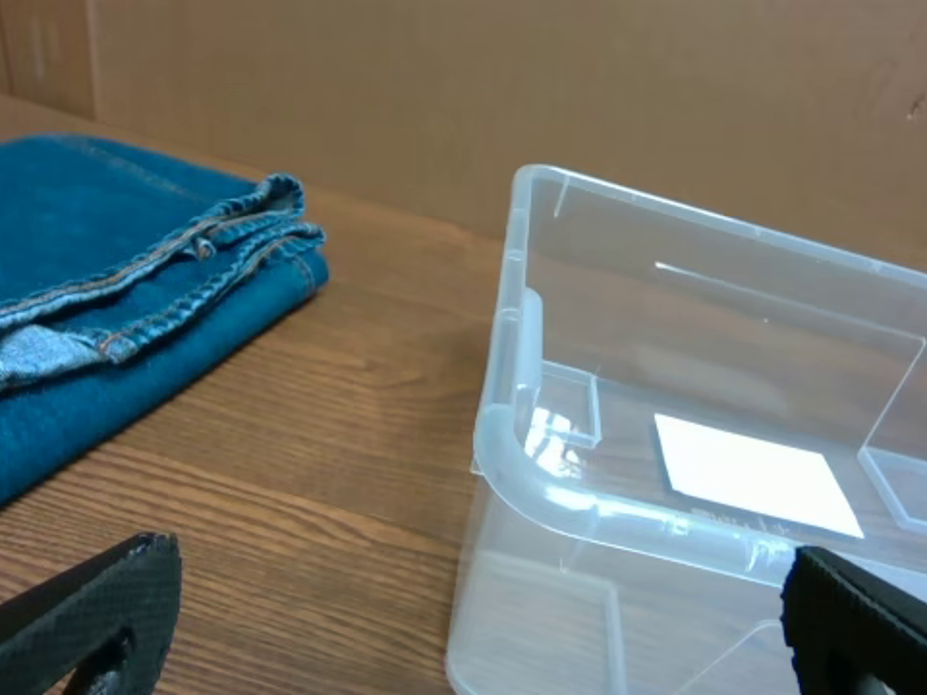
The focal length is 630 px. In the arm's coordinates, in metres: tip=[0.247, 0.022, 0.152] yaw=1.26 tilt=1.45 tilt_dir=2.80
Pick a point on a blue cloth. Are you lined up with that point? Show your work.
Blue cloth: pixel (28, 346)
Spot straight below the gripper: below the picture
Offset right in the picture ≈ -0.170 m
Offset up in the picture ≈ 0.161 m
Picture right, in the arm's axes = (cos(yaw), sin(yaw)) = (cos(1.26), sin(1.26)) = (0.306, 0.952)
Picture up, in the arm's axes = (-sin(yaw), cos(yaw)) = (-0.952, 0.306)
Move = offset right * picture right + offset up * picture up = -0.170 * (0.306, 0.952) + 0.161 * (-0.952, 0.306) = (-0.205, -0.113) m
Goal = tip + move = (0.247, 0.022) + (-0.205, -0.113) = (0.042, -0.091) m
Length of the move = sqrt((-0.205)^2 + (-0.113)^2) = 0.234 m
Lined up (within 0.02 m)? 0.234 >= 0.02, so no
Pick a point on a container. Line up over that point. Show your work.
Container: pixel (694, 325)
Spot straight below the gripper: below the picture
Offset right in the picture ≈ 0.170 m
Offset up in the picture ≈ 0.295 m
Picture right, in the arm's axes = (cos(yaw), sin(yaw)) = (cos(1.26), sin(1.26)) = (0.306, 0.952)
Picture up, in the arm's axes = (-sin(yaw), cos(yaw)) = (-0.952, 0.306)
Move = offset right * picture right + offset up * picture up = 0.170 * (0.306, 0.952) + 0.295 * (-0.952, 0.306) = (-0.229, 0.252) m
Goal = tip + move = (0.247, 0.022) + (-0.229, 0.252) = (0.018, 0.274) m
Length of the move = sqrt((-0.229)^2 + 0.252^2) = 0.341 m
Lined up already (within 0.02 m)? 0.341 >= 0.02, so no
